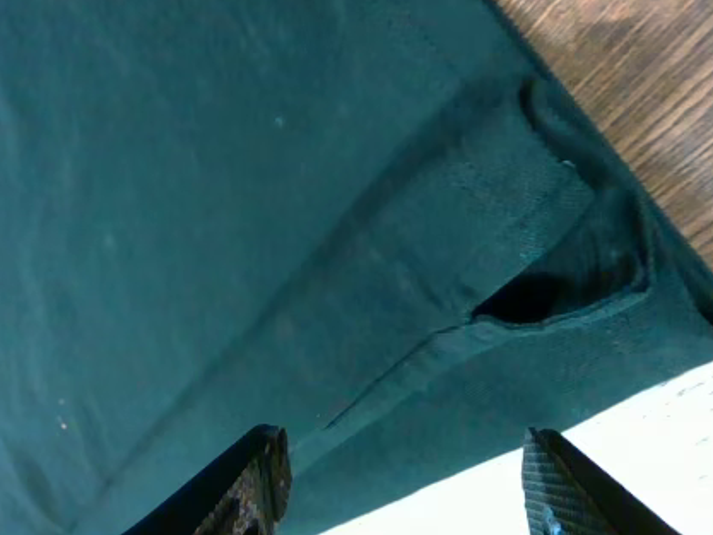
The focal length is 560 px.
Q1. How far is the point at (x=21, y=503) from me, looking through this camera?
(A) 37.6 centimetres
(B) 21.0 centimetres
A1. (A) 37.6 centimetres

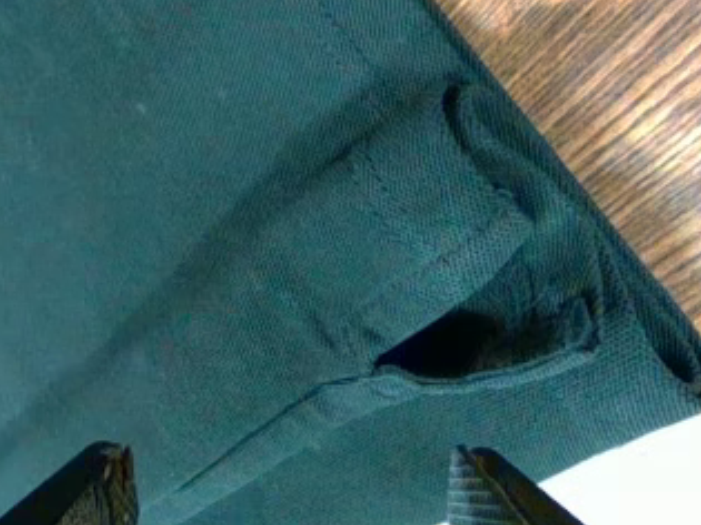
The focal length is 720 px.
Q2. How far is the point at (x=76, y=181) from me, looking through this camera?
(A) 17.9 centimetres
(B) 11.6 centimetres
(C) 27.4 centimetres
A2. (A) 17.9 centimetres

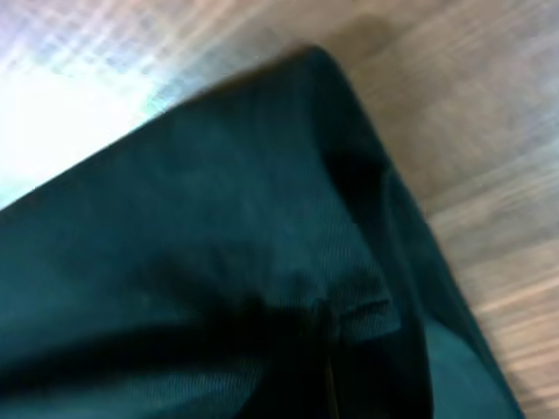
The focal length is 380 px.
Q3. How far is the point at (x=184, y=281) from me, looking through this camera?
(A) 6.2 centimetres
(B) 29.2 centimetres
(C) 13.4 centimetres
(D) 2.8 centimetres
A3. (C) 13.4 centimetres

